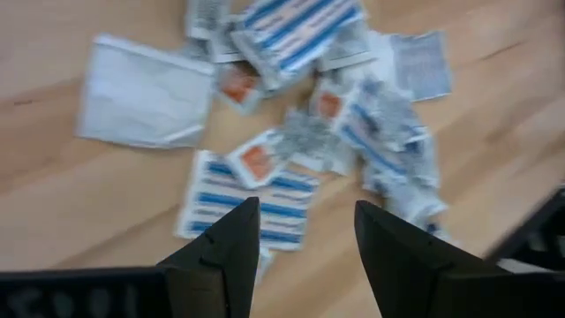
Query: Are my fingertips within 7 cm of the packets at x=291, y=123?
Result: nope
